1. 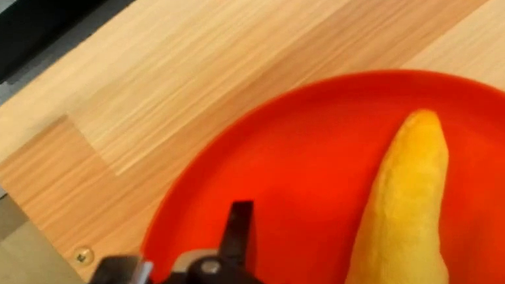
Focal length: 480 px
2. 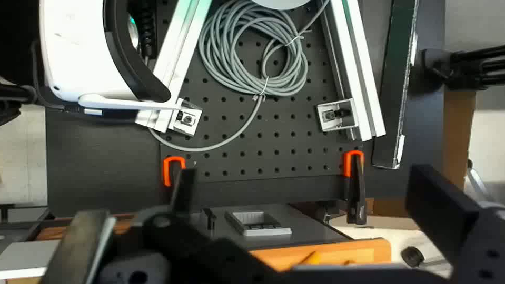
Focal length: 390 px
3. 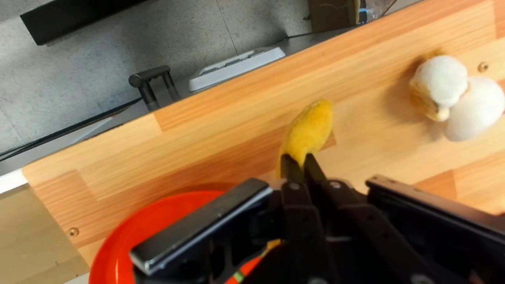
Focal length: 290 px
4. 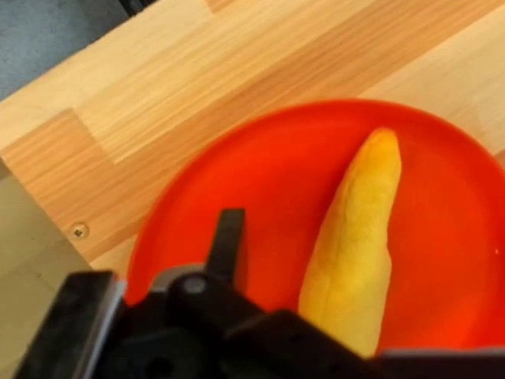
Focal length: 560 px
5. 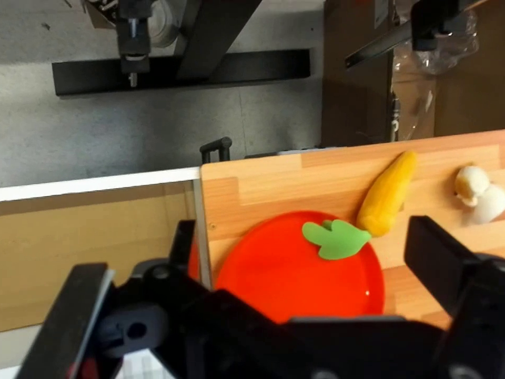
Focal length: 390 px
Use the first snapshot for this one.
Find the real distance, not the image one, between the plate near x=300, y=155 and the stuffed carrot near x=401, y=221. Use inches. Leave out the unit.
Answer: 1.8
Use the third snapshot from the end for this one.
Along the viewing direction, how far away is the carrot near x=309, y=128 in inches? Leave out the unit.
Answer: 6.6
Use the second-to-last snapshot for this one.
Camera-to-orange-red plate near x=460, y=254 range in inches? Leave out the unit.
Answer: 10.5
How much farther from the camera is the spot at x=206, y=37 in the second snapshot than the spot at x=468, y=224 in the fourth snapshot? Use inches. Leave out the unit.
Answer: 9.9
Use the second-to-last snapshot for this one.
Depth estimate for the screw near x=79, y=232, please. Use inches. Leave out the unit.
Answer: 10.0
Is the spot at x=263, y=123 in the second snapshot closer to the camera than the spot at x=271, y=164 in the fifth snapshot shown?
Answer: No
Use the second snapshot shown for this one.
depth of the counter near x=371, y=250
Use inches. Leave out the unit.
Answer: 30.5
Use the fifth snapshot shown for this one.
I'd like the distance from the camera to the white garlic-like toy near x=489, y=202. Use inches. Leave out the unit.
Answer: 16.9
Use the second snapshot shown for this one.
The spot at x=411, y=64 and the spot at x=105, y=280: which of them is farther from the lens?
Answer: spot at x=411, y=64
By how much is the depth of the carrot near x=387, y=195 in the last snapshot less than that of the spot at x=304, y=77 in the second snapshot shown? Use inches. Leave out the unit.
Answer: 5.3
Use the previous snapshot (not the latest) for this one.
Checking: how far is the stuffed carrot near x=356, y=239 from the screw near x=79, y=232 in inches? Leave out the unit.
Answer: 4.7
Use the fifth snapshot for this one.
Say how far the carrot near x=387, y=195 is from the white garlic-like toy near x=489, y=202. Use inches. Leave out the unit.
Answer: 4.6
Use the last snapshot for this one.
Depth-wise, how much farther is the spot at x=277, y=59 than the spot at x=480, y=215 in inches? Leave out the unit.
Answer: 21.8
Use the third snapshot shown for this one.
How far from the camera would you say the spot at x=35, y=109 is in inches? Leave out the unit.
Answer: 29.8
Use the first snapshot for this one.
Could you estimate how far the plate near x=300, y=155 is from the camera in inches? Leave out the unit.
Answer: 7.1
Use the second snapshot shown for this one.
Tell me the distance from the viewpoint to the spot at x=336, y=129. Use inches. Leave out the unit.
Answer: 22.7
